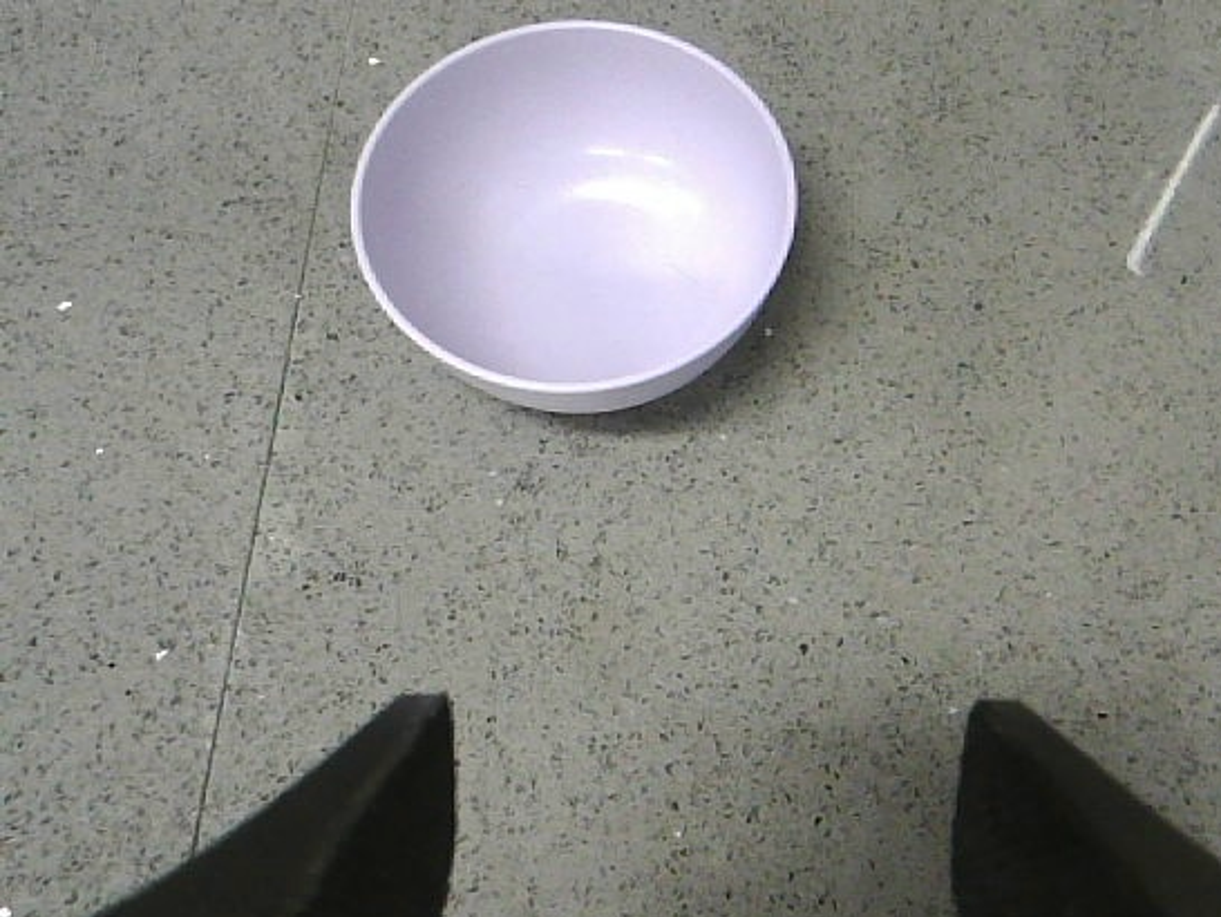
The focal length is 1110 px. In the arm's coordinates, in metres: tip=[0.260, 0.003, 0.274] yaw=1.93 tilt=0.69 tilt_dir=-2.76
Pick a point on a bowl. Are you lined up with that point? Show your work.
Bowl: at (573, 191)
Spot straight below the gripper: (710, 836)
Error right in the picture ≈ -0.051 m
Error up in the picture ≈ 0.212 m
Picture right, in the arm's axes = (cos(yaw), sin(yaw)) = (cos(1.93), sin(1.93)) = (-0.352, 0.936)
Picture up, in the arm's axes = (-sin(yaw), cos(yaw)) = (-0.936, -0.352)
Move = error right * picture right + error up * picture up = -0.051 * (-0.352, 0.936) + 0.212 * (-0.936, -0.352) = (-0.180, -0.122) m
New position = tip + move = (0.260, 0.003) + (-0.180, -0.122) = (0.080, -0.119) m
Distance to move = sqrt((-0.180)^2 + (-0.122)^2) = 0.217 m
Lined up (within 0.02 m)? 0.217 >= 0.02, so no
